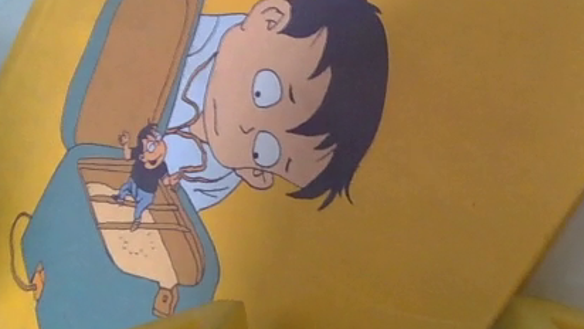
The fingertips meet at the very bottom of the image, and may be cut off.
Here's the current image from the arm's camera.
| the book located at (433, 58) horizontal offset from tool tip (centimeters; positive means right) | +1.0 |
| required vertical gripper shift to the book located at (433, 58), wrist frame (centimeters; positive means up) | +4.0 |
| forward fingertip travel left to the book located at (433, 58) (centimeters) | 2.0 |
